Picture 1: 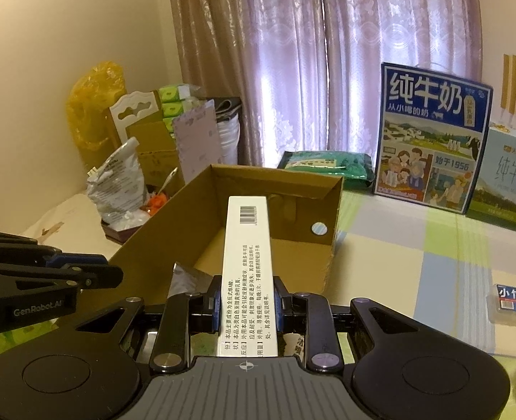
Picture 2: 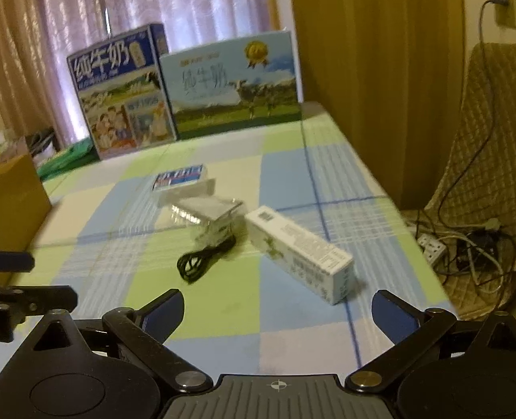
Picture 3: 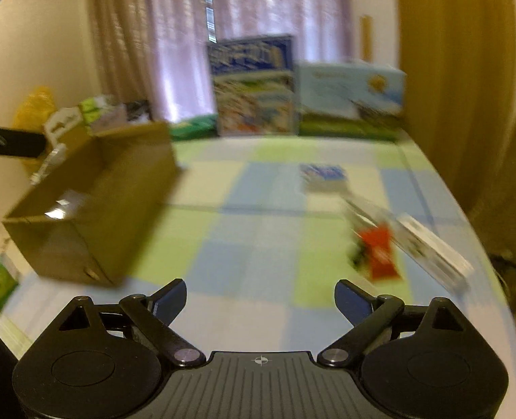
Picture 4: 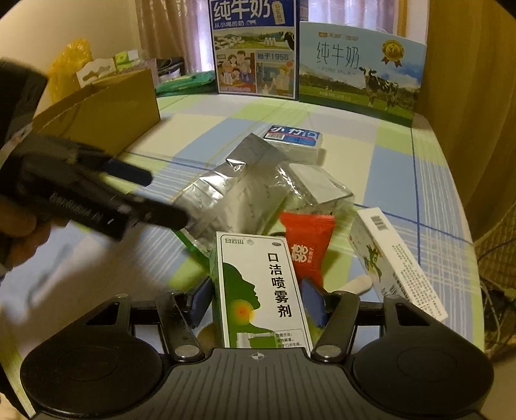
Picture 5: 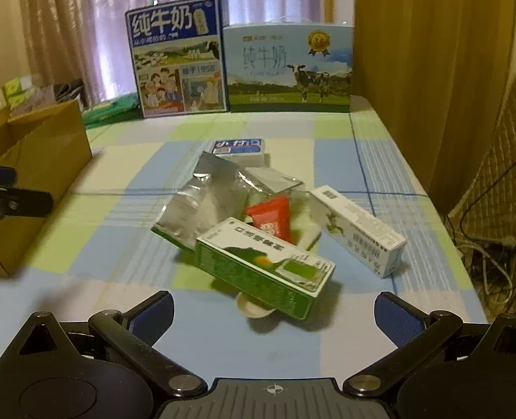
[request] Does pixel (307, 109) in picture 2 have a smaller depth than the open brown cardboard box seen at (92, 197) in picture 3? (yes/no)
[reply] No.
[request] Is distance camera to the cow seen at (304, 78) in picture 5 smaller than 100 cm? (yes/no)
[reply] Yes.
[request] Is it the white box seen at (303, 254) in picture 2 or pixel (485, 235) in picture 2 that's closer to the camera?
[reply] The white box seen at (303, 254) in picture 2.
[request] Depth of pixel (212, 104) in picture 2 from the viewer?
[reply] 61.0 cm.
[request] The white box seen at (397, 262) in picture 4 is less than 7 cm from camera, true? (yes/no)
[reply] No.
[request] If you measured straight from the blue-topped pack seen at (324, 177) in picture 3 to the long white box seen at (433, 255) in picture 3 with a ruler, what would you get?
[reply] 23.1 cm.
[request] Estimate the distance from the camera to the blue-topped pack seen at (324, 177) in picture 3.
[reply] 43.2 cm.
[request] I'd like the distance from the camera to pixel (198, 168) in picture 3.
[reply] 57.0 cm.
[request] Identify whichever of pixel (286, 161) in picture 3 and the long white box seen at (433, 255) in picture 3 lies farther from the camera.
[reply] Pixel (286, 161) in picture 3.
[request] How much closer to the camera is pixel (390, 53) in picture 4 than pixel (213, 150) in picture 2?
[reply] 23.7 cm.
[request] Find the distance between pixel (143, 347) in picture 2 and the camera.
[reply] 6.7 cm.
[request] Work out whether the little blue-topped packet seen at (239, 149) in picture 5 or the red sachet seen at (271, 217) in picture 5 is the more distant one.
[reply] The little blue-topped packet.
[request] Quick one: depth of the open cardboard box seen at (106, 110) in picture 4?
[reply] 32.6 cm.
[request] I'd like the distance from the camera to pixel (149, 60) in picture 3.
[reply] 139.1 cm.
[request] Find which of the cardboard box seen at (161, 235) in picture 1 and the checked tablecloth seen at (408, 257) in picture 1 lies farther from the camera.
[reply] The checked tablecloth.
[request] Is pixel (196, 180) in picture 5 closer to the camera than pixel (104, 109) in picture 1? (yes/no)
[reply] Yes.
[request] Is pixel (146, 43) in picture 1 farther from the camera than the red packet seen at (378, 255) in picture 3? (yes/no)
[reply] Yes.
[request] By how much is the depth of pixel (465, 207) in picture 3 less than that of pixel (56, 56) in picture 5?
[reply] 71.8 cm.
